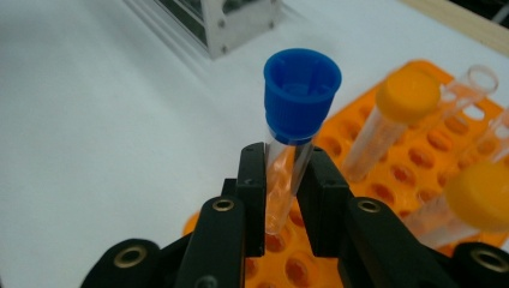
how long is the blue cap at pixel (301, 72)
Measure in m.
0.022 m, roughly.
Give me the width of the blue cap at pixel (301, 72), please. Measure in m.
roughly 0.014 m
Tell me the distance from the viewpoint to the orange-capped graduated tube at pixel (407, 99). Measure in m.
About 0.097 m from the camera.
